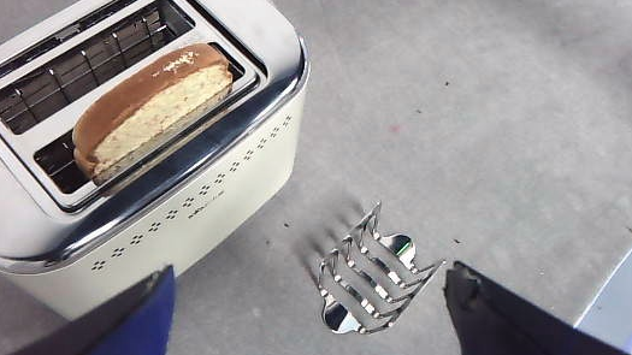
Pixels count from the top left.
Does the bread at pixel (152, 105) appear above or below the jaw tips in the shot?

above

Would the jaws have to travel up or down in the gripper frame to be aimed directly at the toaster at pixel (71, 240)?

down

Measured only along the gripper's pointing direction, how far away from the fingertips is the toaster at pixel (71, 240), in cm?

16.7 cm

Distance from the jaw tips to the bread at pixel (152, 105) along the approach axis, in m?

0.188 m

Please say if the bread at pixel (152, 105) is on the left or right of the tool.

left

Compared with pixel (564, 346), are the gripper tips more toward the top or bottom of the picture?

top

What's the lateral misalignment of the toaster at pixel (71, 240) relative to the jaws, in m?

left 0.138 m

